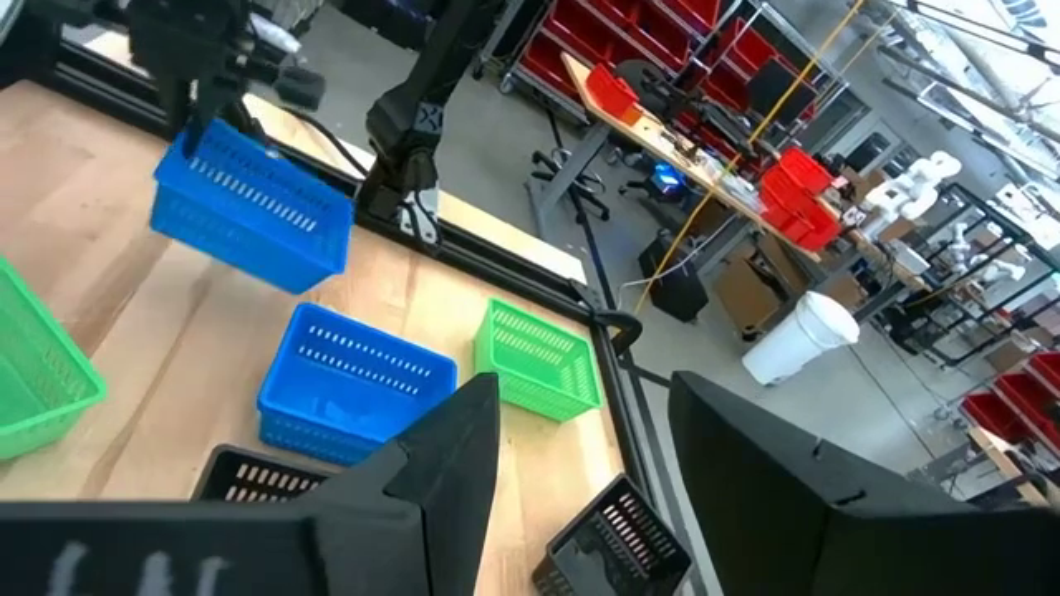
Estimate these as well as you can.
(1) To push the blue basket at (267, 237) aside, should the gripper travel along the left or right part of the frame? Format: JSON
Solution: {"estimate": "left"}
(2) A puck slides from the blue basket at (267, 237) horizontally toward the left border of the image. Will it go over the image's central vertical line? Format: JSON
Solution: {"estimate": "no"}
